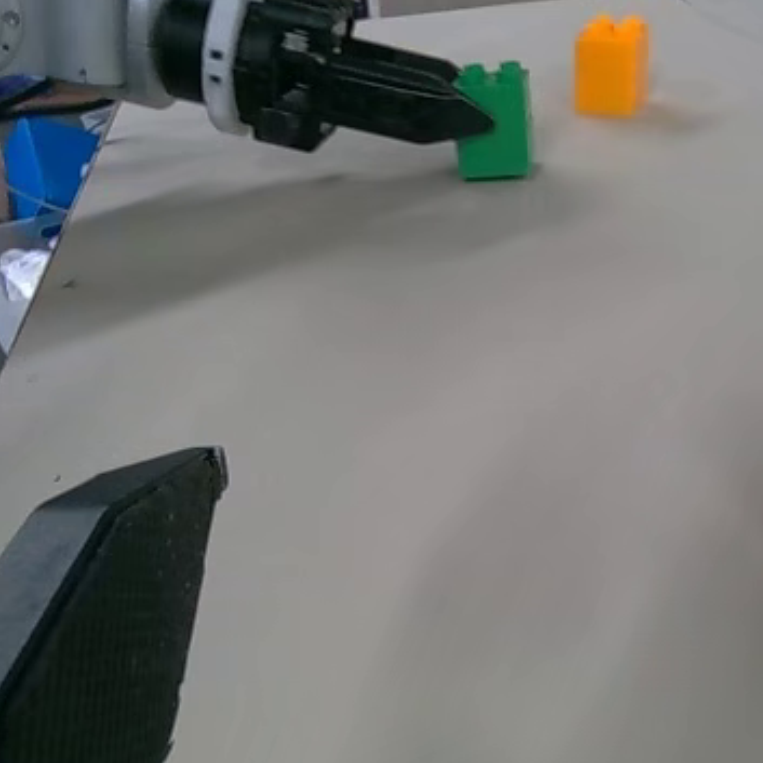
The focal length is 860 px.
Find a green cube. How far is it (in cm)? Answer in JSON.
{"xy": [500, 154], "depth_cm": 36.4}
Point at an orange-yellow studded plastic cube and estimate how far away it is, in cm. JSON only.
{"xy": [614, 48], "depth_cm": 42.0}
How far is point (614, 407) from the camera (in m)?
0.237
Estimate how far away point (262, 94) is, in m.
0.339
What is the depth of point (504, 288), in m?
0.299
